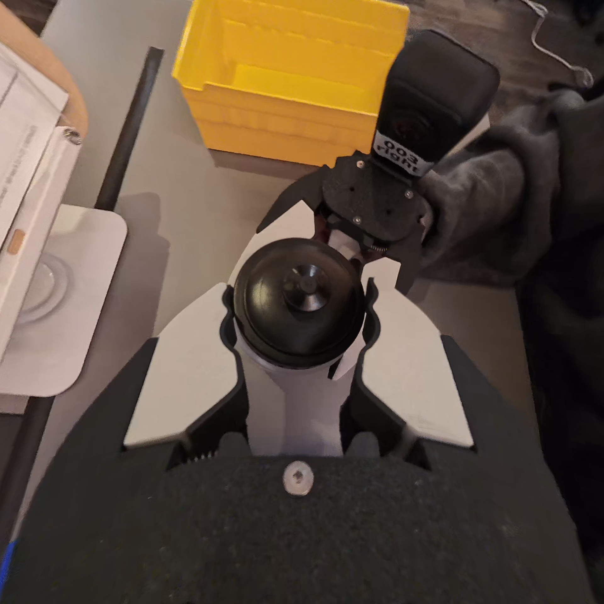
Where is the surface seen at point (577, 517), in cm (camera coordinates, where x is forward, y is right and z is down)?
(29.0, 31.6, 24.7)

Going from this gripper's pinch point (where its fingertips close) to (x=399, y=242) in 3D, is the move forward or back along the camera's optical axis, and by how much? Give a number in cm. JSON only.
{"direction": "forward", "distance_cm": 3.5}

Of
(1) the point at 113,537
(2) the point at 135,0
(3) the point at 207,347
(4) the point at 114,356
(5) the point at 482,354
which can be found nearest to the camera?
(1) the point at 113,537

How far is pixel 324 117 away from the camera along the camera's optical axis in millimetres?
303

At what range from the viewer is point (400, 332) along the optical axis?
0.091 meters

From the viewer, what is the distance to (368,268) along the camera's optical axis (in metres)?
0.173

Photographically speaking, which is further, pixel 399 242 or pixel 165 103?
pixel 165 103

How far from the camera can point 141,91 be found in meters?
0.390

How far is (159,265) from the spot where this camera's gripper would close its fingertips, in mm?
257

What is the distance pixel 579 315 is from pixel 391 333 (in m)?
0.357

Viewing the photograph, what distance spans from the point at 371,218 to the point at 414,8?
241.5 centimetres

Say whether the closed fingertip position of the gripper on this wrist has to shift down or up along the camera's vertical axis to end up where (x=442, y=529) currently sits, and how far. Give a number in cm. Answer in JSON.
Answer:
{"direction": "down", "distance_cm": 4.8}

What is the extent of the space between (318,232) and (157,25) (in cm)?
53.5

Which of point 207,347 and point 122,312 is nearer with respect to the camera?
point 207,347

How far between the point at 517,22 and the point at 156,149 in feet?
8.926

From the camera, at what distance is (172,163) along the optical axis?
1.193 feet

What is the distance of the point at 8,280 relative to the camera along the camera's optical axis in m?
0.170

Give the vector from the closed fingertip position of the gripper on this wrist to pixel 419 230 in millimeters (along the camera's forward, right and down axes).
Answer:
(39, 86, -41)

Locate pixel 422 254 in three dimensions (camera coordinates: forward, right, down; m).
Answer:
(0.289, 0.138, -0.054)

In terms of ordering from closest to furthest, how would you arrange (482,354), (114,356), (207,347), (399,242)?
(207,347)
(399,242)
(114,356)
(482,354)

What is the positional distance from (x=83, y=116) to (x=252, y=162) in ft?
0.648

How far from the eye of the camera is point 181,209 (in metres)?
0.347

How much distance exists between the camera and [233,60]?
421 mm

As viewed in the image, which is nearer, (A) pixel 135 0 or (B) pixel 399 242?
(B) pixel 399 242

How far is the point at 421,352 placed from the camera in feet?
0.271

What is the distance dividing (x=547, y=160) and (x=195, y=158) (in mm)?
452

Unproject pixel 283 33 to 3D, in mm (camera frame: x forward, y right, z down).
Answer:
(388, -28, -411)
